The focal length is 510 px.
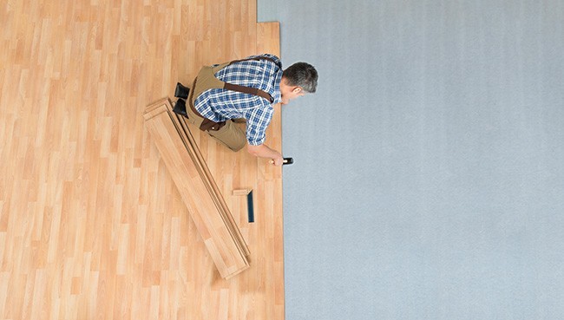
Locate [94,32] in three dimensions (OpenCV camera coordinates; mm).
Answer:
(-1194, -811, 3270)

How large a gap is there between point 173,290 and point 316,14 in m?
1.85

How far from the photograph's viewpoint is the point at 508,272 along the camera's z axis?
2.78m

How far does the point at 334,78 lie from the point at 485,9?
40.4 inches

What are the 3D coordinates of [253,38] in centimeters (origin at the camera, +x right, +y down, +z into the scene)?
(-18, -76, 321)

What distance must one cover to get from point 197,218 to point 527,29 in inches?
88.5

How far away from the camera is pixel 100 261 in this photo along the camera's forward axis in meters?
2.88

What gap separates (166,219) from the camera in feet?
9.66

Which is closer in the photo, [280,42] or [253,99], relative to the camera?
[253,99]

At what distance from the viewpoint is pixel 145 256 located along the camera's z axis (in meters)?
2.88

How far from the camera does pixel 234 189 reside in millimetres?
2992

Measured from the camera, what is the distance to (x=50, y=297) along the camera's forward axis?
2824 millimetres

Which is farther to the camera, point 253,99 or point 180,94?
point 180,94

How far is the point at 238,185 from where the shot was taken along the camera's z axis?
3.00 m

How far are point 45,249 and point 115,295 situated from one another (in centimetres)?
49

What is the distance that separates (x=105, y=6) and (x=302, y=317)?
2.30m

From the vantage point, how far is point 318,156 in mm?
2990

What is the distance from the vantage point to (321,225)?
290cm

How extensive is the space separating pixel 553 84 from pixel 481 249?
42.0 inches

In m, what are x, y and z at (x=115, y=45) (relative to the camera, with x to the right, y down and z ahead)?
(-1.05, -0.72, 3.24)
